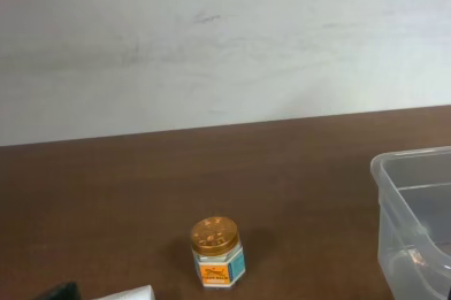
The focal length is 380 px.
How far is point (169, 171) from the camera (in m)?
0.498
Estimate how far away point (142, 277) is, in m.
0.335
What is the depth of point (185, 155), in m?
0.534
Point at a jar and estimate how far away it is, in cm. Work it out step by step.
Pixel: (214, 233)
Endpoints: (211, 217), (224, 287)
Size in the image = √((224 − 211)² + (287 − 217)²) = 71 px
Actual size ≈ 5.9 cm
Depth = focal length × actual size ÷ size in the image = 380 × 5.9 ÷ 71 = 31.6 cm
